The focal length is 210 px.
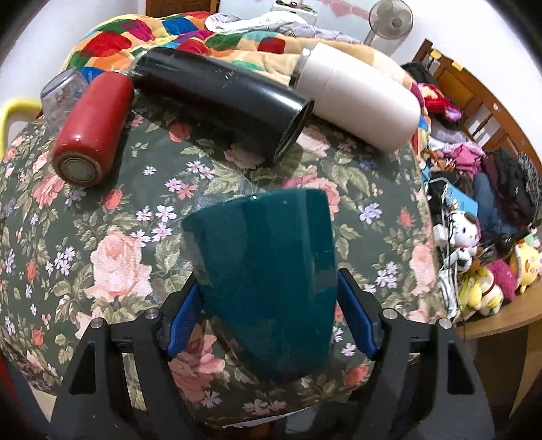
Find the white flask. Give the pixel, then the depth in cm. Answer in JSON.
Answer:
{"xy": [358, 98], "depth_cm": 16.7}

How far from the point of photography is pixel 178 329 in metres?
0.07

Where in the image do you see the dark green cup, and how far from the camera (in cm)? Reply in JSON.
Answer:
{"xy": [267, 273], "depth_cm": 6.9}

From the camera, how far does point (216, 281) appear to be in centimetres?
7.6

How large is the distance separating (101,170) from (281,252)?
0.15 m

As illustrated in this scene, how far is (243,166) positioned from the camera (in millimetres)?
173

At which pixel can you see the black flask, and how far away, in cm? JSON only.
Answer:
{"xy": [220, 98], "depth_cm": 13.6}

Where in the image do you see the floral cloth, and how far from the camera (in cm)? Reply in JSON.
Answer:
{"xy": [112, 257], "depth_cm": 12.0}

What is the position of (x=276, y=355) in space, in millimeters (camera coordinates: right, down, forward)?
(2, 58, 74)

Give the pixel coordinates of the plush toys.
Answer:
[473, 250]

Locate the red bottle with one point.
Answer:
[93, 132]

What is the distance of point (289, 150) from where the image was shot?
7.52 inches

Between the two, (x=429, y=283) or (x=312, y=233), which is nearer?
(x=312, y=233)

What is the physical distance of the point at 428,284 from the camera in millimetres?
165

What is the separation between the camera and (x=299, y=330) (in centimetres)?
7.4

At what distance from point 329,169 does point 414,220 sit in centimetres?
11.5

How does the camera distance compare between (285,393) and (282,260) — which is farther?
(285,393)

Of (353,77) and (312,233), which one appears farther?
(353,77)

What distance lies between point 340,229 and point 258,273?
0.12m

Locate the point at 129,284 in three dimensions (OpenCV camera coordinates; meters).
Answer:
(-0.100, 0.047, 0.116)

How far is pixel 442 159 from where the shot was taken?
699 millimetres

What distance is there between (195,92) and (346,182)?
160 mm

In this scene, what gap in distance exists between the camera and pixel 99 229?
0.12 meters
